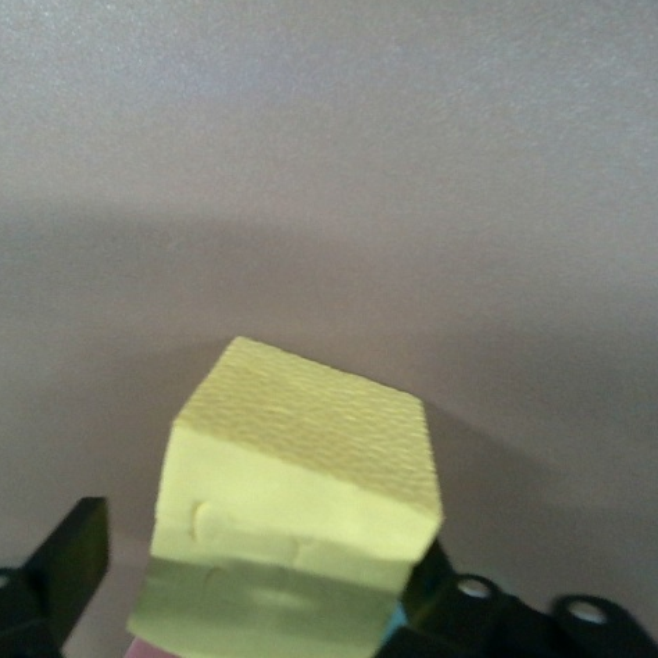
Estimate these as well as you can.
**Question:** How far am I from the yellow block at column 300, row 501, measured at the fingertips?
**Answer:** About 6.0 cm straight-line.

